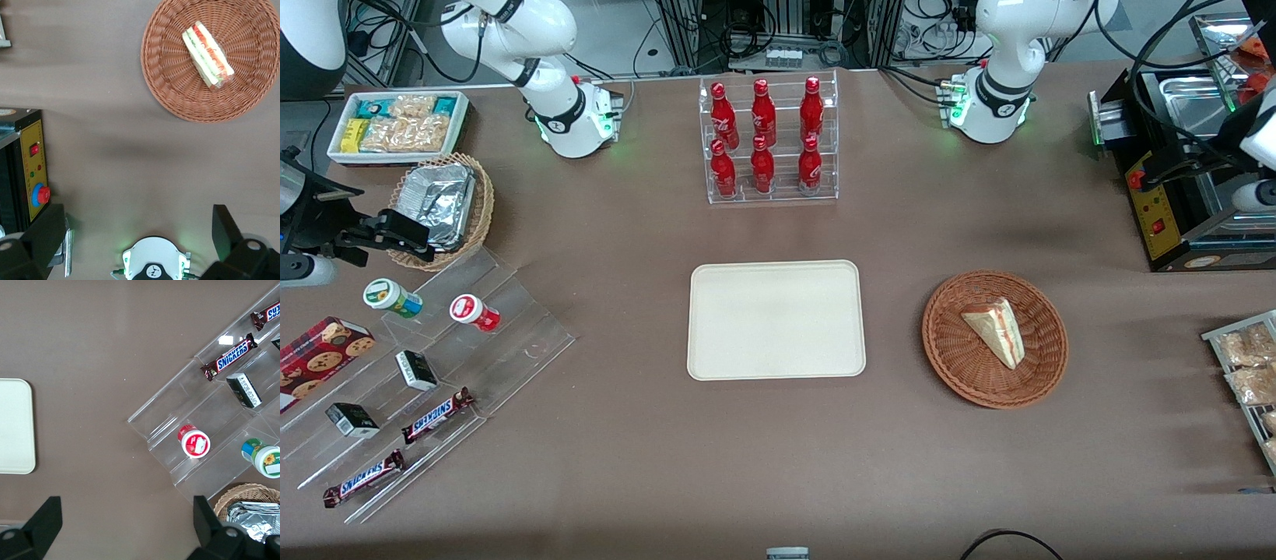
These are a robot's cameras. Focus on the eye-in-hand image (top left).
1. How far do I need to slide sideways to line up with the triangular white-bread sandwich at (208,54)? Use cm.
For the triangular white-bread sandwich at (208,54): 10.9 cm right.
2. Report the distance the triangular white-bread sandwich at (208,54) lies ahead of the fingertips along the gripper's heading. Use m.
0.350 m in the pointing direction.
